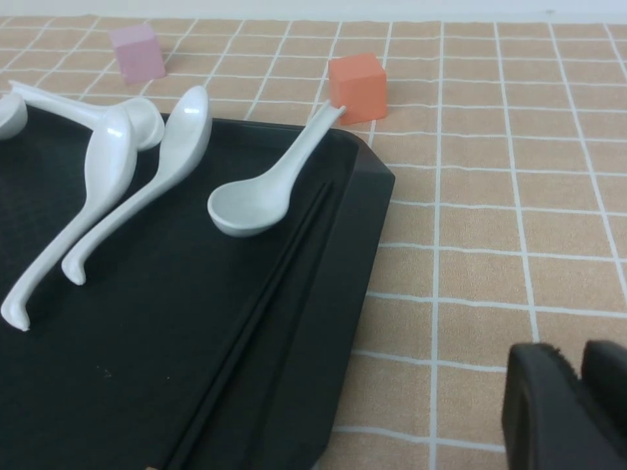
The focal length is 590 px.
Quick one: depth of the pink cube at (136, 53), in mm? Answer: 499 mm
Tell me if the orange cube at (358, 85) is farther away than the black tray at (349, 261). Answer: Yep
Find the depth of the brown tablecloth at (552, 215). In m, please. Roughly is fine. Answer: 0.35 m
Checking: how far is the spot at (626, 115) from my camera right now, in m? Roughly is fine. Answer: 0.42 m
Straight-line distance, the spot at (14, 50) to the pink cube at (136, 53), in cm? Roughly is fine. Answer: 15 cm
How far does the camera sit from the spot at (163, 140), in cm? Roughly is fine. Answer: 41 cm
